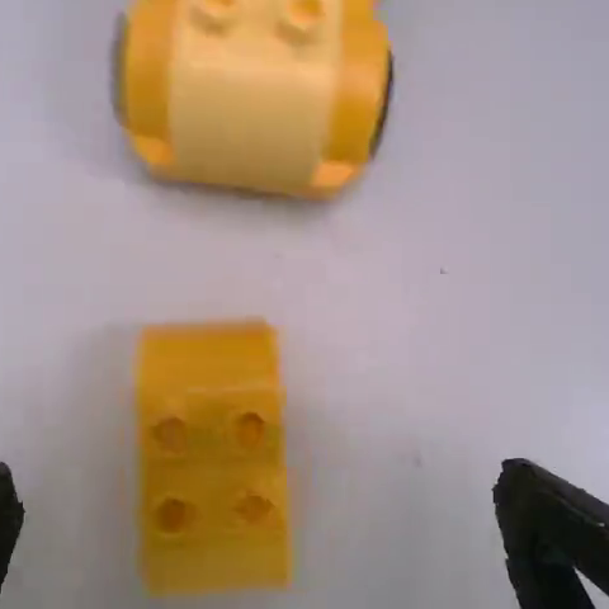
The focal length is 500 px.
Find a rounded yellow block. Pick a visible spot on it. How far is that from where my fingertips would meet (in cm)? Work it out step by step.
Where the fingertips would meet: at (259, 489), depth: about 9.5 cm
Rounded yellow block: at (244, 94), depth: about 9.7 cm
Ahead = object depth - fingertip depth = 9.7 - 9.5 = 0.2 cm
Right of the fingertips: about -0.3 cm
Down from the fingertips: about -7.6 cm
Total distance = sqrt(ahead^2 + right^2 + down^2) = sqrt(0.2^2 + (-0.3)^2 + (-7.6)^2) = 7.6 cm
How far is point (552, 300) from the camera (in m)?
0.133
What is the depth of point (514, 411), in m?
0.130
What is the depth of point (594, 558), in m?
0.069
